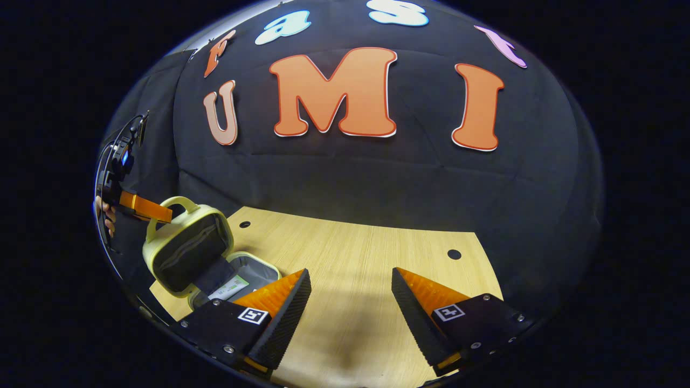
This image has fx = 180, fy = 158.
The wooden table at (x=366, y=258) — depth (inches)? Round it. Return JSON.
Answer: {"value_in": 20}
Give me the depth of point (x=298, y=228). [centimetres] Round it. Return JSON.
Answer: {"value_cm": 66}
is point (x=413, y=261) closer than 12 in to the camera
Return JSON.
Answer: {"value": false}
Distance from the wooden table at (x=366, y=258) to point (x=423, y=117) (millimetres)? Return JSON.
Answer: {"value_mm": 490}
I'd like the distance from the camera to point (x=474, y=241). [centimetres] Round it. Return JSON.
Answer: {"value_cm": 53}
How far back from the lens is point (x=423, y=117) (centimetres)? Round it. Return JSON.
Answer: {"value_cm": 37}
